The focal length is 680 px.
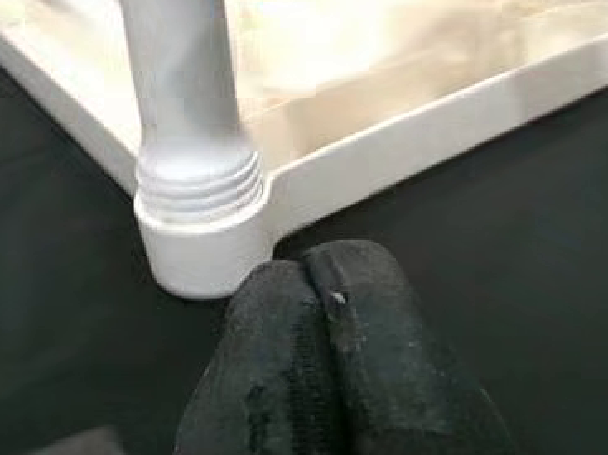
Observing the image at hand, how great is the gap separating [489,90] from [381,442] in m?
0.28

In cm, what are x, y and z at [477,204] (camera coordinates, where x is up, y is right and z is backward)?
(1.0, 7.5, -30.0)

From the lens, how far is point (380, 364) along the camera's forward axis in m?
0.07

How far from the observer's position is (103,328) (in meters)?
0.25

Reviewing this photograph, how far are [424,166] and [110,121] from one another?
144mm

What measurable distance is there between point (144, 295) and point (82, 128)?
114mm

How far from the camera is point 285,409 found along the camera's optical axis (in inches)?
2.50

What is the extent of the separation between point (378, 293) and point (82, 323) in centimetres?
19.6

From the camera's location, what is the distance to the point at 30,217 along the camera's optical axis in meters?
0.31

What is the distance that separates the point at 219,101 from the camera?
0.731ft

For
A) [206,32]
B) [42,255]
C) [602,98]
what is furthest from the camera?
[602,98]

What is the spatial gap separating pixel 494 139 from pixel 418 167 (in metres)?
0.06

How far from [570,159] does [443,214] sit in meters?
0.08

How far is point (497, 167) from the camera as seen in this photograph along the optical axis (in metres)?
0.32

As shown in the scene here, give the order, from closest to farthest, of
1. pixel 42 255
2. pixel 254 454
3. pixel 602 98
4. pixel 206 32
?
pixel 254 454, pixel 206 32, pixel 42 255, pixel 602 98

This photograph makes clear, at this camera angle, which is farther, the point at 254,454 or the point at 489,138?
the point at 489,138

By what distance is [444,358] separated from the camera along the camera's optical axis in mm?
70

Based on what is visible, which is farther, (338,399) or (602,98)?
(602,98)

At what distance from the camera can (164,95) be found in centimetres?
21.5

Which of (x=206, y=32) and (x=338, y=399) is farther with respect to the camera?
(x=206, y=32)

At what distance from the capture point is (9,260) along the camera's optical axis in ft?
0.93

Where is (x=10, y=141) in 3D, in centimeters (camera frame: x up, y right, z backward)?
(4.8, -16.4, -37.1)

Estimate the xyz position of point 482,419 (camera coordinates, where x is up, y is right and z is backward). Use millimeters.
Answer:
(-18, 17, -65)
